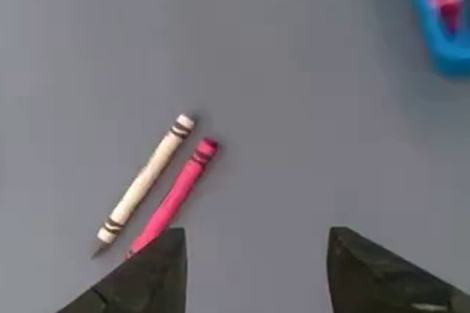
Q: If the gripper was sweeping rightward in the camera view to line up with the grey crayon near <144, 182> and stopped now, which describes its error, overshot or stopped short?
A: Overshot
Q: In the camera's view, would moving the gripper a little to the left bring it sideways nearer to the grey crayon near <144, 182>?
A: Yes
